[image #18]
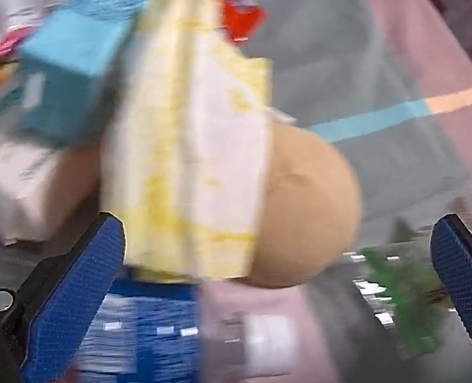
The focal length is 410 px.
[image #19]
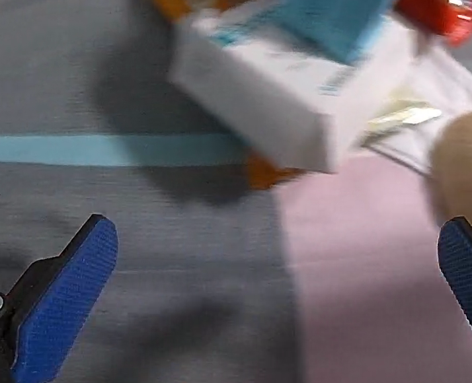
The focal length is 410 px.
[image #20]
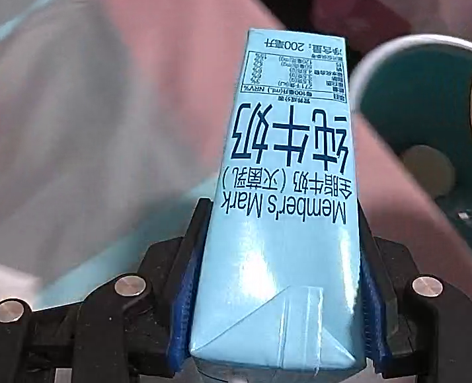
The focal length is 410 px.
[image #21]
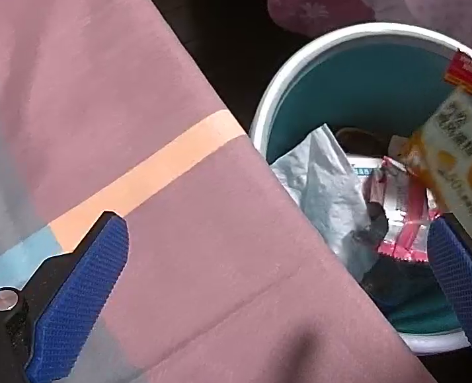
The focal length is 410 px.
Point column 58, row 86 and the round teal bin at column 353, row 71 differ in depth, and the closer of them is point column 58, row 86.
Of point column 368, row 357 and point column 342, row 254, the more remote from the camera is point column 342, row 254.
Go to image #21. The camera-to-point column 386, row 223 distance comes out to 27.9 centimeters.
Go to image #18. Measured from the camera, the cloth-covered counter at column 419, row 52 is 31.9 centimeters away.
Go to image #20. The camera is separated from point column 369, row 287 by 8.5 centimeters.
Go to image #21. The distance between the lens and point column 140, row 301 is 15.5 centimeters.
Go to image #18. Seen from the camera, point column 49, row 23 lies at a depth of 15.6 centimeters.
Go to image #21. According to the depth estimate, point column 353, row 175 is 29.3 centimeters from the camera.
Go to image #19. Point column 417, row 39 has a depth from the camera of 22.4 centimeters.
